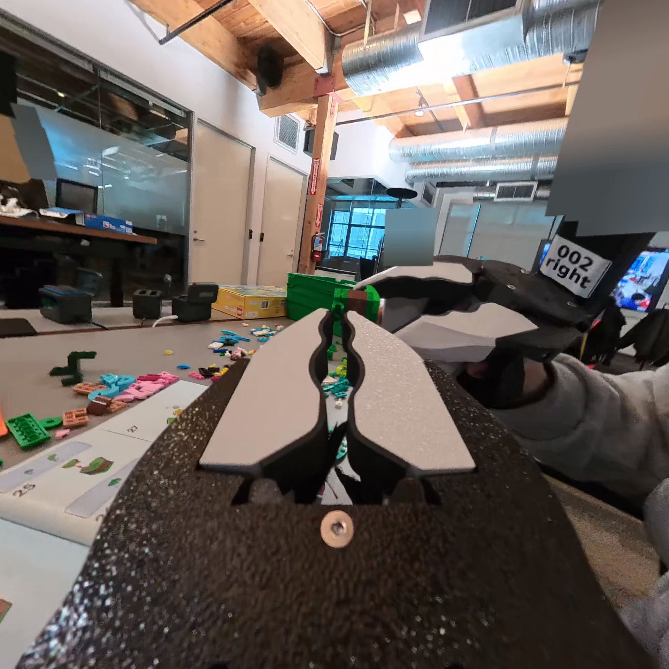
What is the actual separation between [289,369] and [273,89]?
5234 millimetres

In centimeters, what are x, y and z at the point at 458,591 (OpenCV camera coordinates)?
(1.9, 3.9, 4.3)

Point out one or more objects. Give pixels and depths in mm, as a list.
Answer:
- yellow box (250,305): 716 mm
- green bin (311,296): 739 mm

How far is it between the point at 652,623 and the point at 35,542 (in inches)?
12.39

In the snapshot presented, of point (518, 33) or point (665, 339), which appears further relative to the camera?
point (665, 339)

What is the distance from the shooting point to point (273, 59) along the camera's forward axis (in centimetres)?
363.0

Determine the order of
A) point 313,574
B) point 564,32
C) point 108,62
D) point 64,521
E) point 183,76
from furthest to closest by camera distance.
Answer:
1. point 183,76
2. point 108,62
3. point 564,32
4. point 64,521
5. point 313,574

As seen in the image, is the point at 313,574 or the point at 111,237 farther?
the point at 111,237

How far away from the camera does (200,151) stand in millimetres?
3732

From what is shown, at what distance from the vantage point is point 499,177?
474.2 centimetres

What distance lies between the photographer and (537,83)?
353.4cm

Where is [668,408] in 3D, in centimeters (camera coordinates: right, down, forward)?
(27.0, 6.0, 22.6)

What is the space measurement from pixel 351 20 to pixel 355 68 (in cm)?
104.7

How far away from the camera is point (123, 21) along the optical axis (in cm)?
279.9

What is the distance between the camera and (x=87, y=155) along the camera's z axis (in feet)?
9.62

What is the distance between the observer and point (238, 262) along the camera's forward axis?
4644mm

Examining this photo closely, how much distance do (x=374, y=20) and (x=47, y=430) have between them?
4462mm

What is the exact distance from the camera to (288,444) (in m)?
0.07
